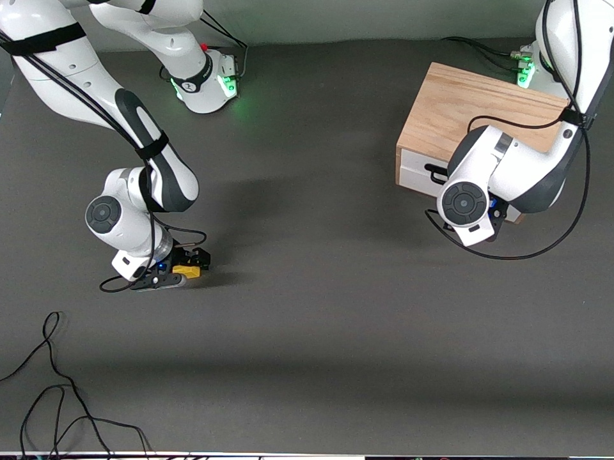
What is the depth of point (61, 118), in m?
1.287
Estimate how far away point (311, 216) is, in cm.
113.8
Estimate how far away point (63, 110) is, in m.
0.687
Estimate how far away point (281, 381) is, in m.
0.991
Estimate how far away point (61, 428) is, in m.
0.956
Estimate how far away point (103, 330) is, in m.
1.046
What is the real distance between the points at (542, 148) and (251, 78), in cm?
89.3
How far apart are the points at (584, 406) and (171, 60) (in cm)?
130.8
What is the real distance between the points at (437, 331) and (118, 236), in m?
0.716
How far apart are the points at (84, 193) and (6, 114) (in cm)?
43.4
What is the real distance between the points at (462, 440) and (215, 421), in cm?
56.6
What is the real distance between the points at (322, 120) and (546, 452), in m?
1.020
